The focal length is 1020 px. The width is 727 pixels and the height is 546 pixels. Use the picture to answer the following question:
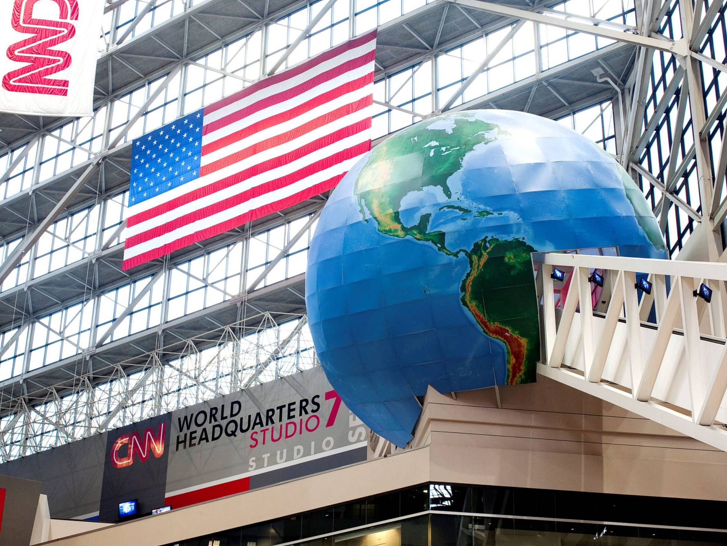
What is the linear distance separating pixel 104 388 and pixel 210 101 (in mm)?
14153

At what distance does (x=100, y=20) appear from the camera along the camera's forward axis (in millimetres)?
24385

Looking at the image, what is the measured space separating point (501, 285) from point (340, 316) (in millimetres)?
2648

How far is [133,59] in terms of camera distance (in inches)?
1643

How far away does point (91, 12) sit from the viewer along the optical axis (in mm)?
24174

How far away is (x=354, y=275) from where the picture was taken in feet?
51.8

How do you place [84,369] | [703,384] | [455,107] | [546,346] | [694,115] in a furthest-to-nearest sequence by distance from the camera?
[84,369] > [455,107] > [694,115] > [546,346] > [703,384]

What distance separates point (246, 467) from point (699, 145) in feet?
64.3

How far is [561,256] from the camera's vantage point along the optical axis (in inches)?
574

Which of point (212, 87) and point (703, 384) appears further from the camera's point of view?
point (212, 87)

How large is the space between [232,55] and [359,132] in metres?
15.6

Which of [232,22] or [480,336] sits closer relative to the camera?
[480,336]

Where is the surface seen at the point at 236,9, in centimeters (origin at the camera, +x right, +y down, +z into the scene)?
(-494, -1027, 3954)

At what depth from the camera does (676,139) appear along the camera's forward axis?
30358 mm

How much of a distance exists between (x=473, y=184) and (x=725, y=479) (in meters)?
6.14

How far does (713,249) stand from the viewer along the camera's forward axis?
26.2m

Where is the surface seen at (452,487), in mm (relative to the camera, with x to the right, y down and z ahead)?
(1368, 3292, 15777)

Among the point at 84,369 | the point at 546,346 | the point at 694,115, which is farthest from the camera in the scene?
the point at 84,369

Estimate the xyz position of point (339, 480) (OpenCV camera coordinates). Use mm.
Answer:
(-412, 3481, 17180)

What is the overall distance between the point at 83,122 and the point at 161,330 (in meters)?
10.1

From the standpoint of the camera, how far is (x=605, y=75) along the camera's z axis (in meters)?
35.2

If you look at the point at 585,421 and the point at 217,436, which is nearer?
the point at 585,421

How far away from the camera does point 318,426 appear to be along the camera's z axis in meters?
35.9
